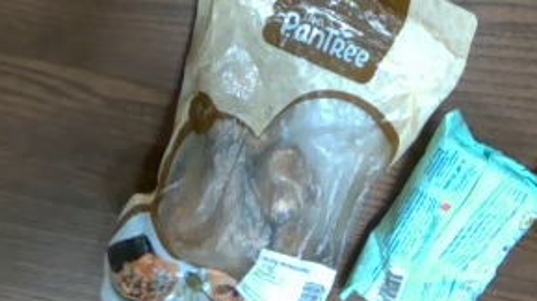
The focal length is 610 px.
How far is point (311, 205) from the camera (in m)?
0.329
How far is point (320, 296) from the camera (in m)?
0.332
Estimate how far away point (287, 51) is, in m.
0.333
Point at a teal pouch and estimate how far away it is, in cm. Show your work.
Pixel: (471, 203)
Edges: (397, 203), (497, 266)
Span in pixels = √((497 - 397)² + (266 - 203)²) = 118 px
True span ≈ 7.0 cm
Distance = focal length × true span / span in pixels = 610 × 7.0 / 118 = 36.2 cm
